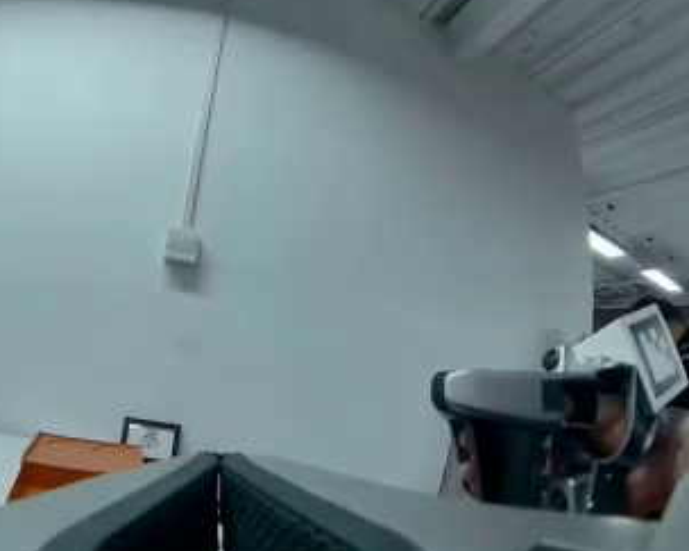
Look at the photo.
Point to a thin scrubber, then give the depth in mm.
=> no thin scrubber in this image
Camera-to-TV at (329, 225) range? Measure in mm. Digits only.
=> TV not visible
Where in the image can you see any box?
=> (73, 459)
